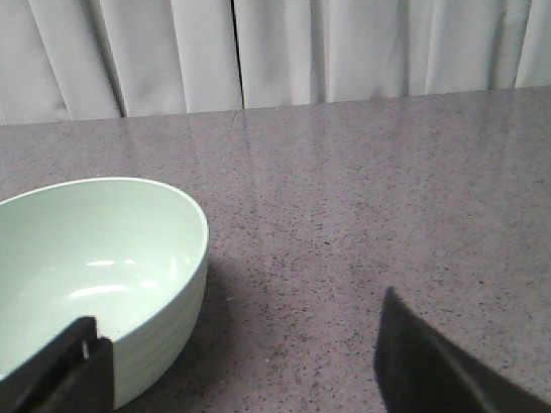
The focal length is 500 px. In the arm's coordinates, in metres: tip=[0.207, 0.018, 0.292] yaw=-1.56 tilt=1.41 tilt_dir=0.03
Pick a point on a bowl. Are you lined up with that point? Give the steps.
Bowl: at (109, 248)
Going straight down, the gripper lands: below the picture
Offset right in the picture ≈ -0.124 m
Offset up in the picture ≈ 0.254 m
Picture right, in the arm's axes = (cos(yaw), sin(yaw)) = (cos(-1.56), sin(-1.56)) = (0.011, -1.000)
Picture up, in the arm's axes = (-sin(yaw), cos(yaw)) = (1.000, 0.011)
Move = offset right × picture right + offset up × picture up = -0.124 × (0.011, -1.000) + 0.254 × (1.000, 0.011) = (0.253, 0.127) m
Goal = tip + move = (0.207, 0.018) + (0.253, 0.127) = (0.460, 0.145) m
Length of the move = √(0.253² + 0.127²) = 0.283 m
Lined up (within 0.02 m)? 0.283 ≥ 0.02, so no
